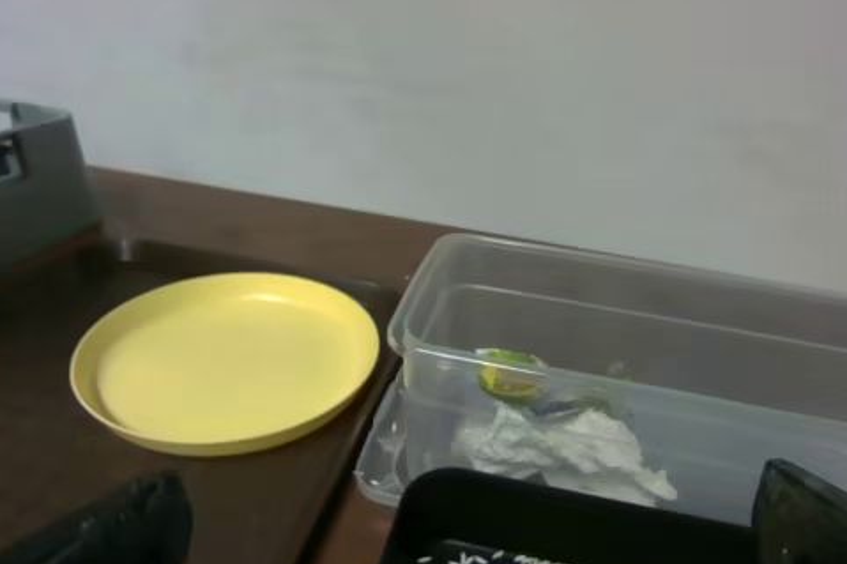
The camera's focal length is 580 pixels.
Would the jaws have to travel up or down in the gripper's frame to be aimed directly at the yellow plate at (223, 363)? down
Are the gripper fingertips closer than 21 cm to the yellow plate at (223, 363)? nope
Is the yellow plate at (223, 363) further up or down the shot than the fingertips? up
